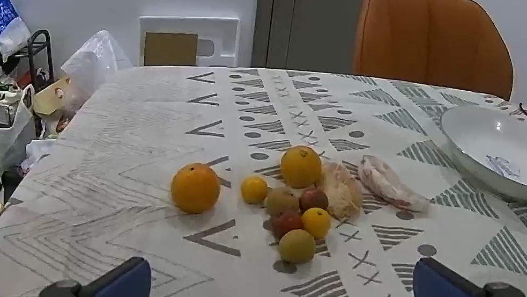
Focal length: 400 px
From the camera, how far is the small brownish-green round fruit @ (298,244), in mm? 292 mm
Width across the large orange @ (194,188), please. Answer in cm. 4.2 cm
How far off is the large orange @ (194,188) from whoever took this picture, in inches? 12.5 in
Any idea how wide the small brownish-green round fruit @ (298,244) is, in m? 0.027 m
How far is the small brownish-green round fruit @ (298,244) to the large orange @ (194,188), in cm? 9.6 cm
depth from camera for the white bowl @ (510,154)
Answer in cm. 49.0 cm
